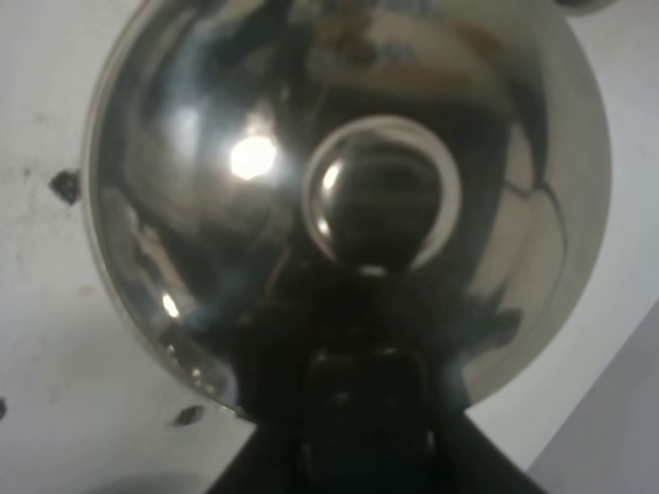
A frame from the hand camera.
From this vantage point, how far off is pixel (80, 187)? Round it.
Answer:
I'd estimate 7 inches.
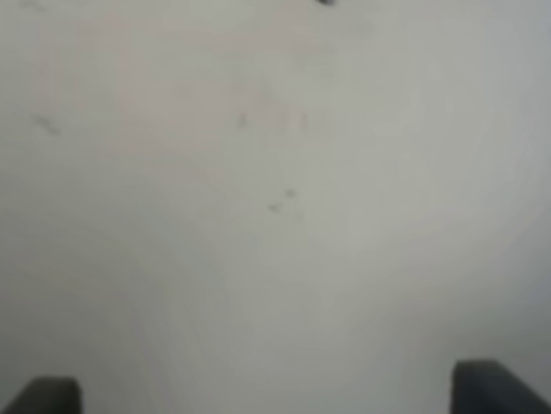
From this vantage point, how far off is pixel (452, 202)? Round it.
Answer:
I'd estimate 15 inches.
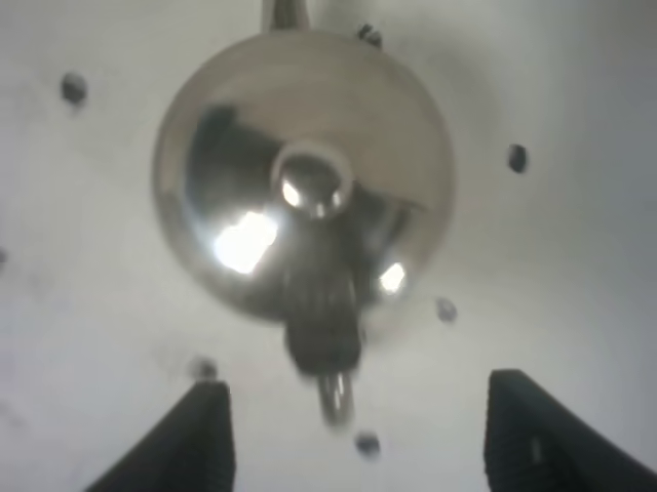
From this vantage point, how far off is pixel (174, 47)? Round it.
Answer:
I'd estimate 9 inches.
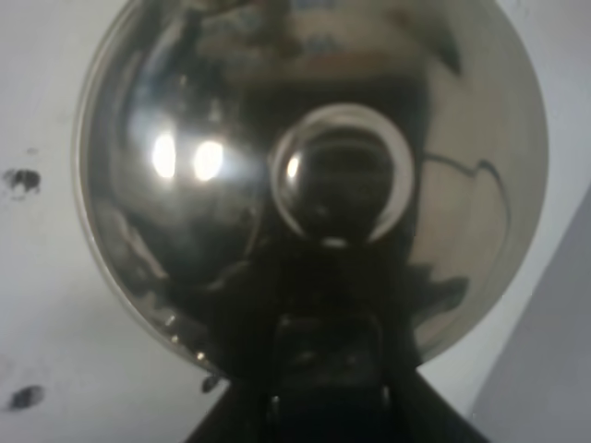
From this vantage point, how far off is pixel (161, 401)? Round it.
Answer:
I'd estimate 9 inches.
